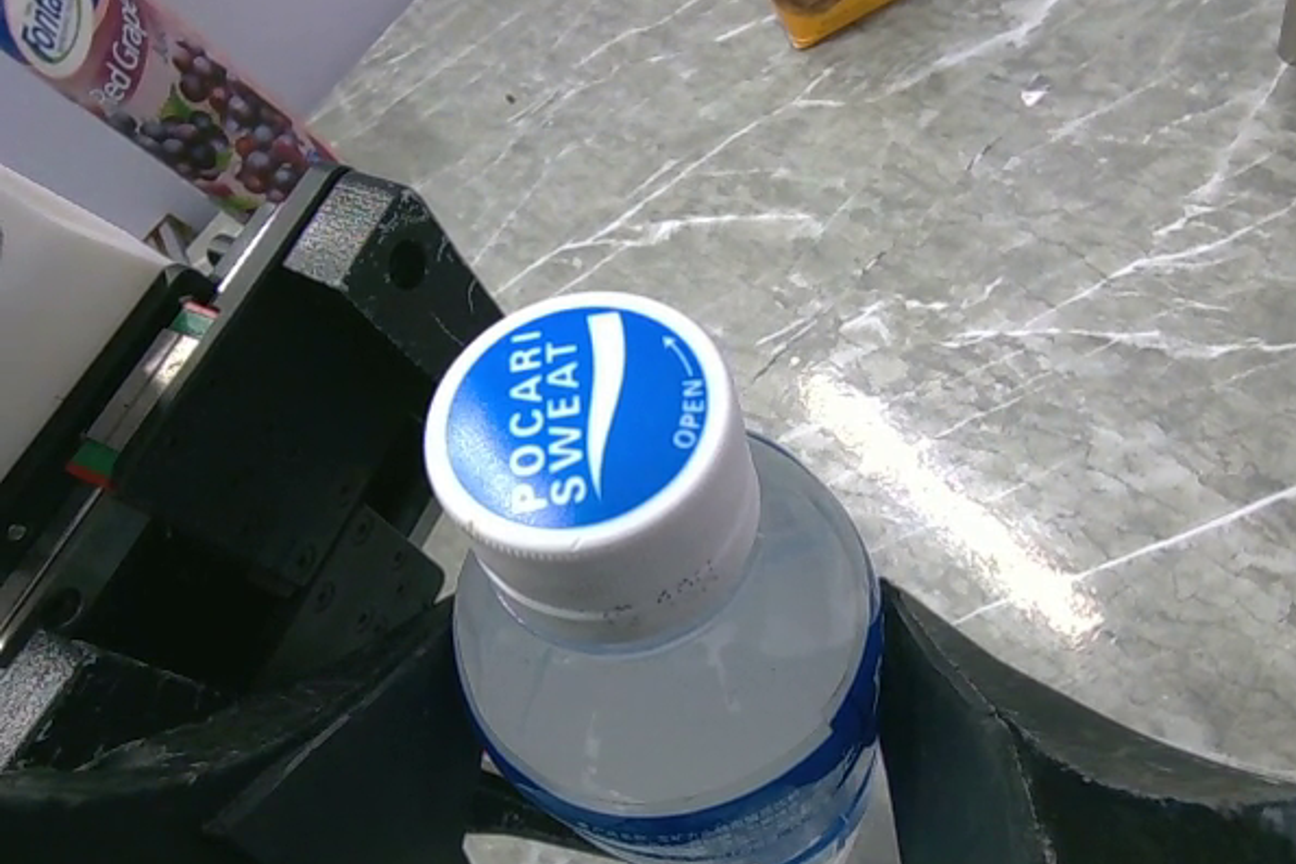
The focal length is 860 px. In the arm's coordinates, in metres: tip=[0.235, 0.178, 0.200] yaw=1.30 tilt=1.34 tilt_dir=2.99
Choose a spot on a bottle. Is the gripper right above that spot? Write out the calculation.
Bottle: pixel (669, 599)
Going straight down, the gripper lands at: (936, 751)
Offset right in the image ≈ 0.026 m (as if seen from straight overhead; perspective puts the point's pixel left of the landing spot)
Offset up in the image ≈ -0.018 m (as if seen from straight overhead; perspective puts the point's pixel above the landing spot)
Image right, in the arm's axes = (cos(yaw), sin(yaw)) = (cos(1.30), sin(1.30)) = (0.267, 0.964)
Image up, in the arm's axes = (-sin(yaw), cos(yaw)) = (-0.964, 0.267)
Move = offset right * image right + offset up * image up = 0.026 * (0.267, 0.964) + (-0.018) * (-0.964, 0.267) = (0.024, 0.020) m
Goal = tip + move = (0.235, 0.178) + (0.024, 0.020) = (0.259, 0.198) m
Length of the move = sqrt(0.024^2 + 0.020^2) = 0.031 m
Lined up (within 0.02 m)? 0.031 >= 0.02, so no
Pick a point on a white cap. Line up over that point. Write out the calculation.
White cap: pixel (589, 451)
Going straight down, the gripper lands at: (936, 751)
Offset right in the image ≈ 0.026 m (as if seen from straight overhead; perspective puts the point's pixel left of the landing spot)
Offset up in the image ≈ -0.007 m (as if seen from straight overhead; perspective puts the point's pixel above the landing spot)
Image right, in the arm's axes = (cos(yaw), sin(yaw)) = (cos(1.30), sin(1.30)) = (0.267, 0.964)
Image up, in the arm's axes = (-sin(yaw), cos(yaw)) = (-0.964, 0.267)
Move = offset right * image right + offset up * image up = 0.026 * (0.267, 0.964) + (-0.007) * (-0.964, 0.267) = (0.014, 0.023) m
Goal = tip + move = (0.235, 0.178) + (0.014, 0.023) = (0.249, 0.201) m
Length of the move = sqrt(0.014^2 + 0.023^2) = 0.027 m
Lined up already (within 0.02 m)? 0.027 >= 0.02, so no
